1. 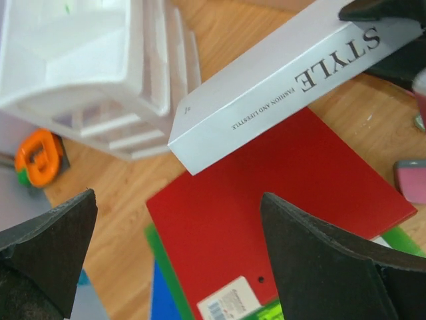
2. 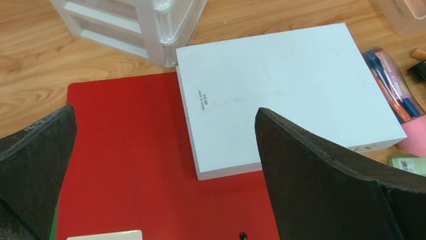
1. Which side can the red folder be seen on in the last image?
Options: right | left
left
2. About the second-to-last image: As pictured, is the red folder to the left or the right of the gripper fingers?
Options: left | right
right
